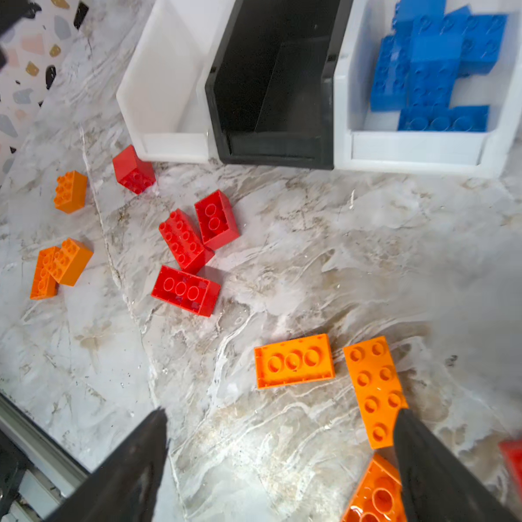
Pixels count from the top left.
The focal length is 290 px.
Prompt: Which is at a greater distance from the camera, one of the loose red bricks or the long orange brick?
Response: loose red bricks

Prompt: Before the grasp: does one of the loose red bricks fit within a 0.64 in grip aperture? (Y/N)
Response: N.

